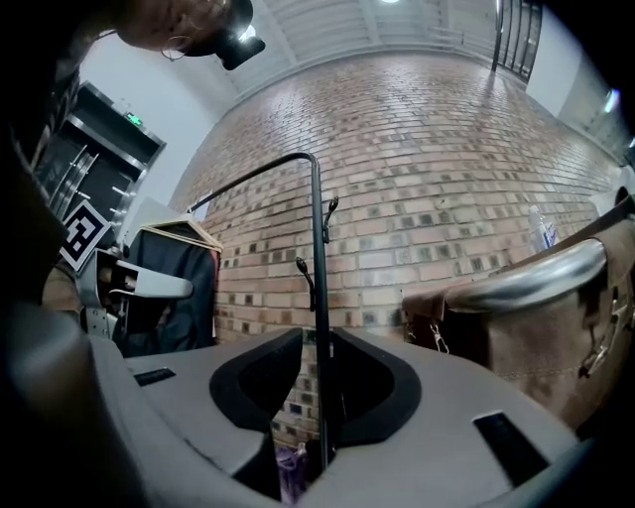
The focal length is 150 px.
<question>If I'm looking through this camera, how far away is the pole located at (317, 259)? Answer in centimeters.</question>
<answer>30.3 cm</answer>
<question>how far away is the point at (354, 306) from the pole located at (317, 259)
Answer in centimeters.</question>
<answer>25.9 cm</answer>
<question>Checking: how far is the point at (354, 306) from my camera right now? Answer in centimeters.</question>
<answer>46.9 cm</answer>
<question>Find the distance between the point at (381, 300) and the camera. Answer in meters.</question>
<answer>0.447 m</answer>
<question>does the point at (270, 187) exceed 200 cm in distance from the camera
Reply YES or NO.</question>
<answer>NO</answer>
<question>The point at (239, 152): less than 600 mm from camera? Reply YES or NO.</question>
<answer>NO</answer>
